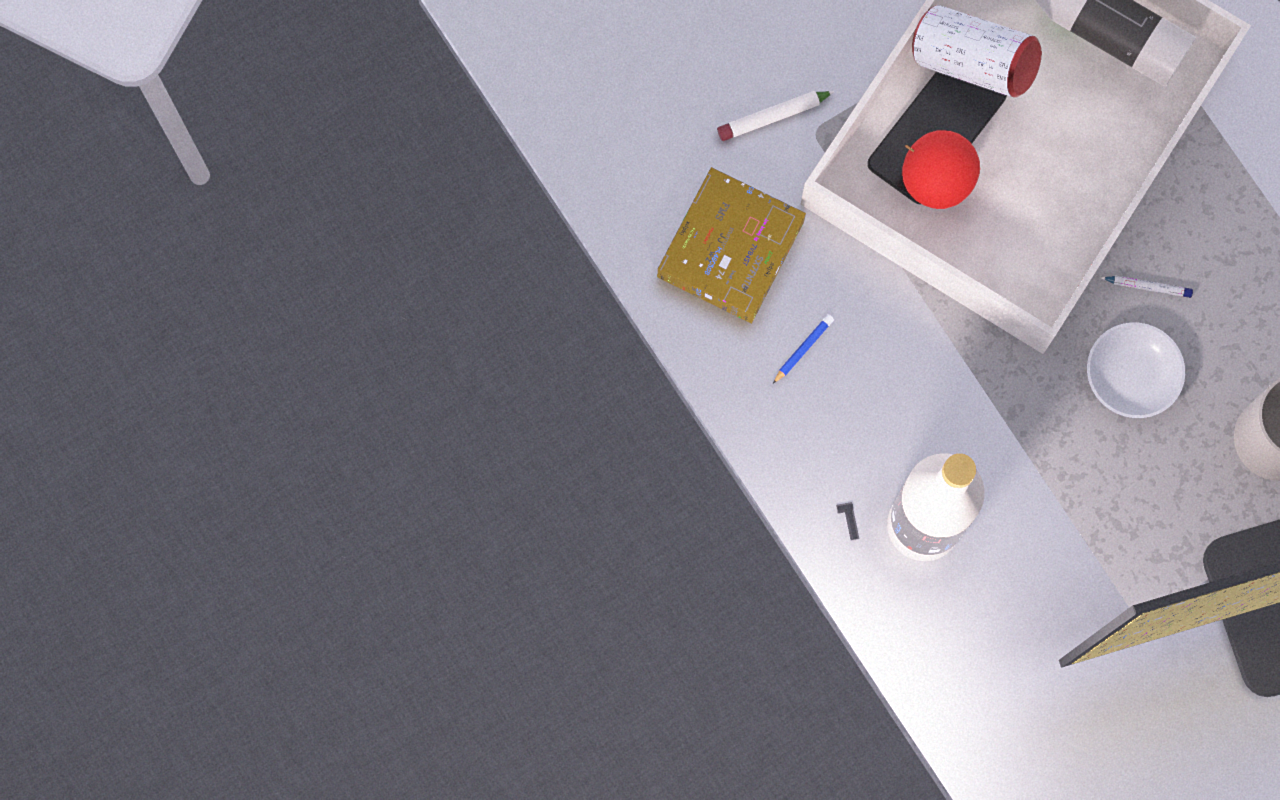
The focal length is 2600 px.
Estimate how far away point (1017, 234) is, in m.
2.745
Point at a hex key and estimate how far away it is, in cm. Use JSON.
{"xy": [849, 519], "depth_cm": 267.4}
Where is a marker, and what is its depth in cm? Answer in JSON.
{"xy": [772, 114], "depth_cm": 276.0}
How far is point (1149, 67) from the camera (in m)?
2.697
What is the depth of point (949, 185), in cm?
267.3
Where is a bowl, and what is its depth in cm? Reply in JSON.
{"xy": [1136, 370], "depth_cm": 271.2}
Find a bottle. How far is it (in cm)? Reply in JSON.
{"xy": [936, 506], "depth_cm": 246.3}
